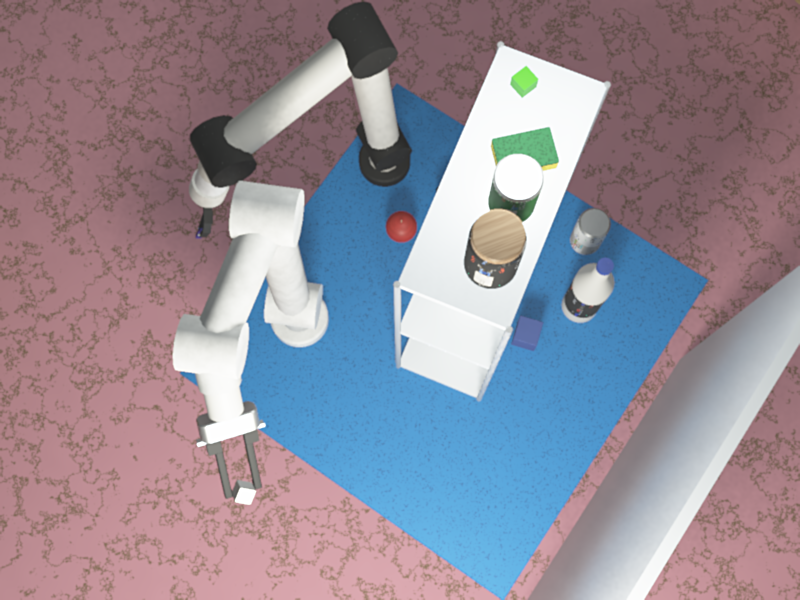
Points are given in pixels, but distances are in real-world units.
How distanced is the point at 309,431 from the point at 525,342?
18.85 inches

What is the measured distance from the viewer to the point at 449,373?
224.3 cm

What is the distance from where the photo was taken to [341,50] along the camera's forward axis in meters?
1.777

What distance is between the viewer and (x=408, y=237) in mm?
2284

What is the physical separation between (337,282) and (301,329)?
145 mm

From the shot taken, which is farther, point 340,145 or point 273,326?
point 340,145

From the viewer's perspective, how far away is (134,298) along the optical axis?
2.935 m

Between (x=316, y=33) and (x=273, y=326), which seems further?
(x=316, y=33)

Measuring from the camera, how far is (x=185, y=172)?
3.024m

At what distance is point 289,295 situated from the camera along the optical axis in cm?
198.7

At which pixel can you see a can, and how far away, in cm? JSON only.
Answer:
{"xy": [516, 186], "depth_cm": 155.3}

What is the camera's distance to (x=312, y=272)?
2310 millimetres

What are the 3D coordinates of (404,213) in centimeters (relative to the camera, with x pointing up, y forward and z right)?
(18.2, 228.4, 0.9)

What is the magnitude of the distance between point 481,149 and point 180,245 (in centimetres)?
148.1

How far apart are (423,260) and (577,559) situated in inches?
39.49

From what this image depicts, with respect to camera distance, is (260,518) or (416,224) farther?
(260,518)

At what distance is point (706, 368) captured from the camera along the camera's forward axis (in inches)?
91.39

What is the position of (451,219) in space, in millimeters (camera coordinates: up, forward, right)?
(123, 1657, 79)

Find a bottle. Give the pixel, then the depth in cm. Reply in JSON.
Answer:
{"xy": [588, 291], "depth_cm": 208.7}
